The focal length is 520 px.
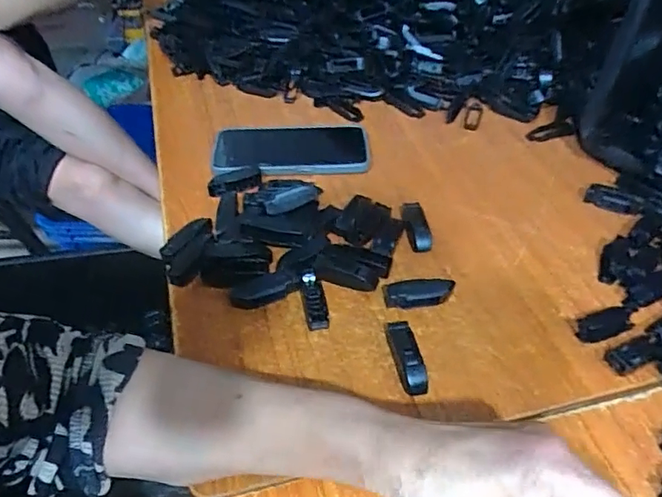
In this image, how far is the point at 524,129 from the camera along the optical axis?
2.026 feet

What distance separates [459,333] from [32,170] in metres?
0.682

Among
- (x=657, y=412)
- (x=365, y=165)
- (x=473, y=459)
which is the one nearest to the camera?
(x=473, y=459)

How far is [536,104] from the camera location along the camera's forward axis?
63.1cm

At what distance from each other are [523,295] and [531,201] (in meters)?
0.128

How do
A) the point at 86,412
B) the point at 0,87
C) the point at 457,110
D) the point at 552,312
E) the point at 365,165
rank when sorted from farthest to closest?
the point at 0,87 → the point at 457,110 → the point at 365,165 → the point at 552,312 → the point at 86,412

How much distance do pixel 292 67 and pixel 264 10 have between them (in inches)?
4.17

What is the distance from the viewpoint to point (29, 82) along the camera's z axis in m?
0.701

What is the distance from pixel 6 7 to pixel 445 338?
63.1 cm

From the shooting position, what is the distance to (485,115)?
632 millimetres

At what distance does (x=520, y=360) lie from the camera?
390 millimetres

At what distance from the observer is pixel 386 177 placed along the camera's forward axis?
53.1 centimetres

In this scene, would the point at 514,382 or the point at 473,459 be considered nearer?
the point at 473,459

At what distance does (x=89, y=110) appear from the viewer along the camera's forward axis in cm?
74.0

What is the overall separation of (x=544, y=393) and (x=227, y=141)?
1.298 ft

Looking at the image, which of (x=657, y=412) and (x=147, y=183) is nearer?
(x=657, y=412)

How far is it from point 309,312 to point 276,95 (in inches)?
13.62

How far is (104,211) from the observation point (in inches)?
31.33

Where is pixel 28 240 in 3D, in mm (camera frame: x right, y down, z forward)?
(-592, -15, 1001)

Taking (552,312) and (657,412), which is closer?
(657,412)

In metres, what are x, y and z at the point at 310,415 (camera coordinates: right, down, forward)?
(-0.012, 0.093, 0.290)

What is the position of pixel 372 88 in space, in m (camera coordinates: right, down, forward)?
(0.050, -0.195, 0.642)

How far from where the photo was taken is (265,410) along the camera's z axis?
296 millimetres
